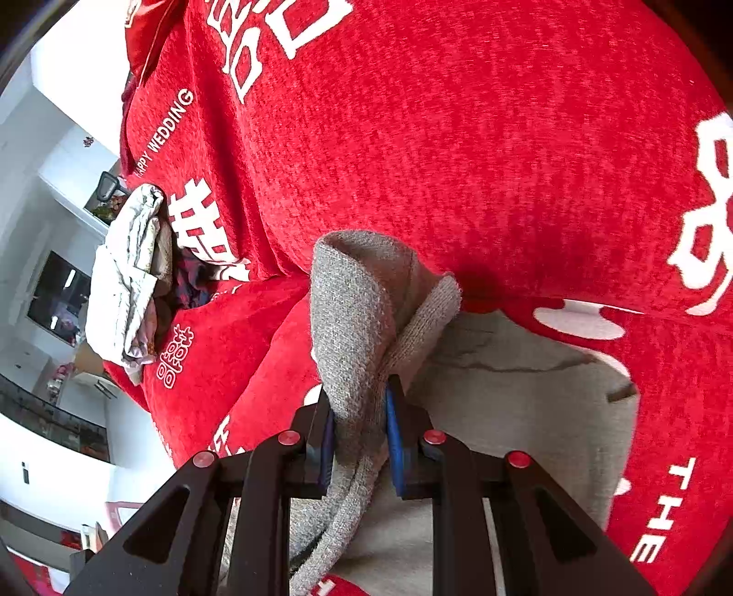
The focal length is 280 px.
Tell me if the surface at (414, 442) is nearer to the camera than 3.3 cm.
nope
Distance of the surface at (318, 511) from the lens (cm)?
I'd estimate 9.6 cm.
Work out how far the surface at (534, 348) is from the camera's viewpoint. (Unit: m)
About 0.217 m.
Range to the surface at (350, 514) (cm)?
That's 9.8 cm.
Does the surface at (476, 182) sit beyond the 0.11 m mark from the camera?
yep
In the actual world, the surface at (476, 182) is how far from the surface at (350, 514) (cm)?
I get 20.6 cm.
